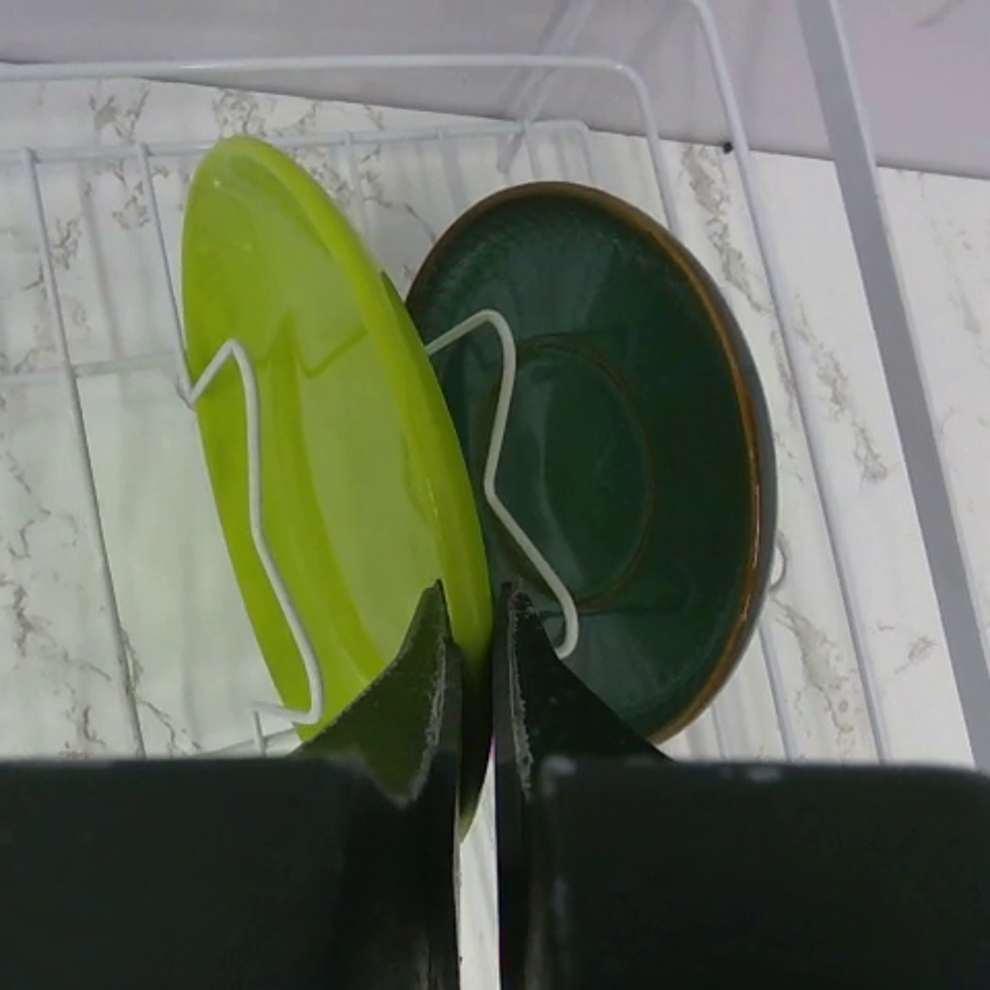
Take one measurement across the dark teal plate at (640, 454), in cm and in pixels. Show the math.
Real size: about 11.9 cm
Opposite edges: (515, 188), (731, 672)
Size in the image = sqrt((731 - 515)^2 + (672 - 188)^2) = 530 px
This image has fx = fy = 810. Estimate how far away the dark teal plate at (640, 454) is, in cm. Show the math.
Depth = focal length * real size / size in the image = 810 * 11.9 / 530 = 18.2 cm
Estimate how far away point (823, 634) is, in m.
0.306
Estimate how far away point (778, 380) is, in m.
0.311
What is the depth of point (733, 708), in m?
0.291
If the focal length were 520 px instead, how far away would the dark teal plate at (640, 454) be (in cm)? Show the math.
Depth = focal length * real size / size in the image = 520 * 11.9 / 530 = 11.7 cm
